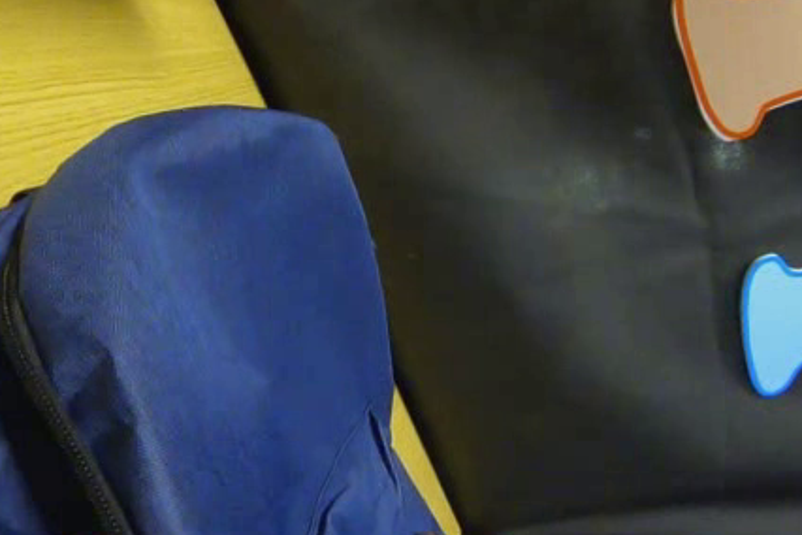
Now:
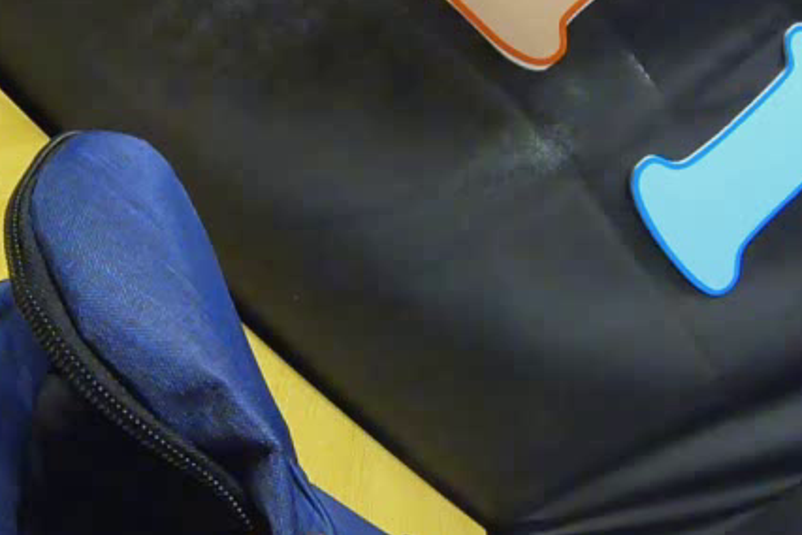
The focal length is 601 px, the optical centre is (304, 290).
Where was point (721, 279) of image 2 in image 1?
[773, 385]
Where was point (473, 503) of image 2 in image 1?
[462, 504]
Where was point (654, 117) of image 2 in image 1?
[792, 222]
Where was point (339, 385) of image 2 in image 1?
[405, 356]
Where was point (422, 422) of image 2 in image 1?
[455, 415]
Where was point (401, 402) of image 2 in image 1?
[447, 389]
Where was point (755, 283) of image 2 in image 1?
[795, 399]
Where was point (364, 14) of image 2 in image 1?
[597, 22]
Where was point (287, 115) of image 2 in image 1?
[484, 85]
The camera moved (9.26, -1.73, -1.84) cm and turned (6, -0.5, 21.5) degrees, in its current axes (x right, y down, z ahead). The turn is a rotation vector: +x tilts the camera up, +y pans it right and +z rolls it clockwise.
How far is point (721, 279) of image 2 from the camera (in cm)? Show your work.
In image 1: (773, 385)
Lens distortion: too large to triangulate
Estimated depth ≈ 47.2 cm
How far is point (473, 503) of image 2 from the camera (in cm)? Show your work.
In image 1: (462, 504)
Lens distortion: too large to triangulate
Estimated depth ≈ 63.5 cm
